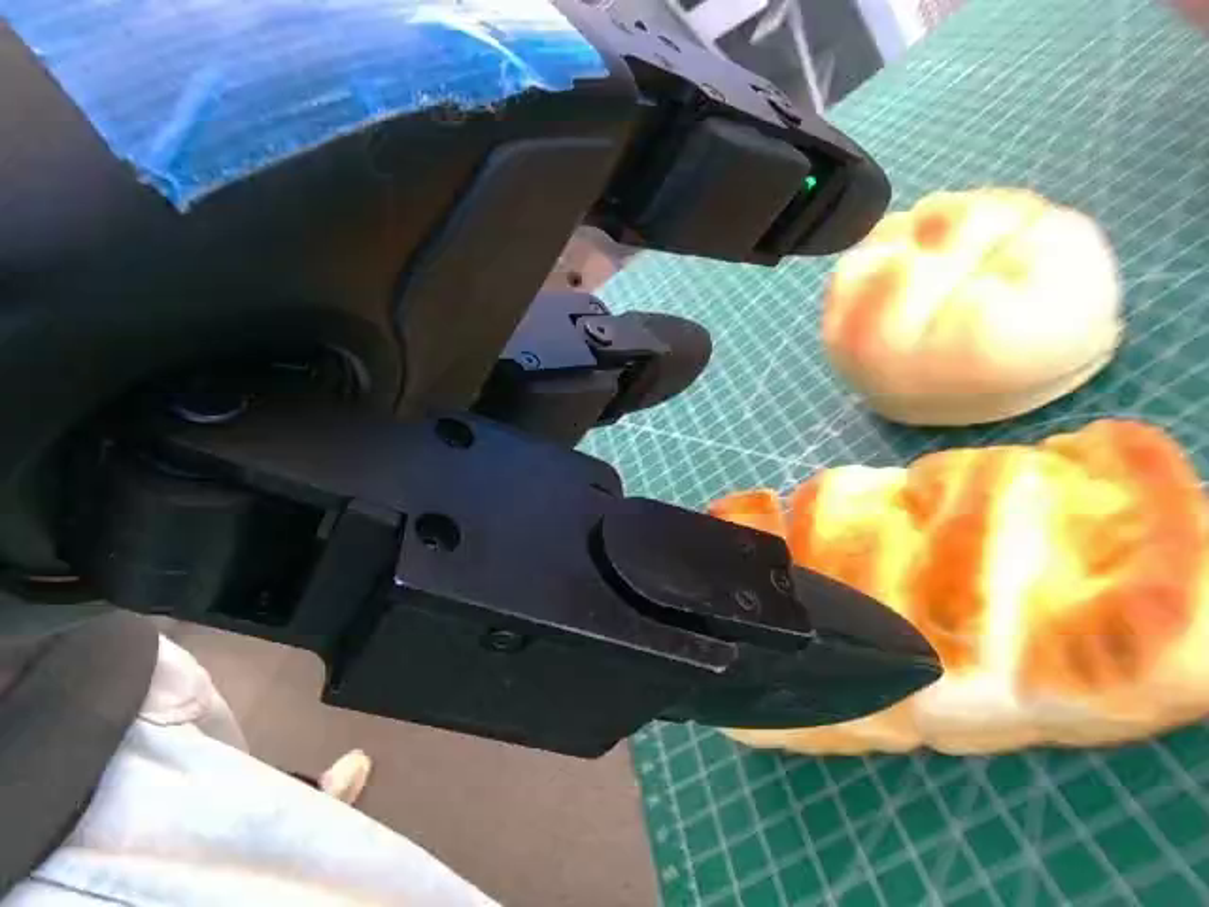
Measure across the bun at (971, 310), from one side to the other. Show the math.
True span ~ 7.0 cm
Edges: (971, 189), (971, 424)
Span in pixels = 424 - 189 = 235 px
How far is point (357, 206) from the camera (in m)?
0.058
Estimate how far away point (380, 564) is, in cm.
6.4
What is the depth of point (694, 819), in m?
0.180
